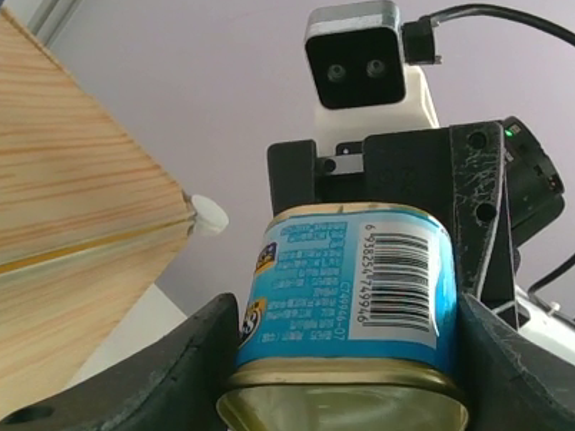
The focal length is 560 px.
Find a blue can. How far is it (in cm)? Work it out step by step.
Position in the image: (355, 278)
Edge pixels: (254, 281), (455, 290)
Apparent size = √((455 - 254)² + (290 - 281)²) = 201 px
Physical size ≈ 4.7 cm
Depth = focal length × physical size / apparent size = 560 × 4.7 / 201 = 13.1 cm
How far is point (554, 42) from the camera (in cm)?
73.7
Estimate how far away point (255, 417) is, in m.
0.122
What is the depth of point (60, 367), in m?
0.454
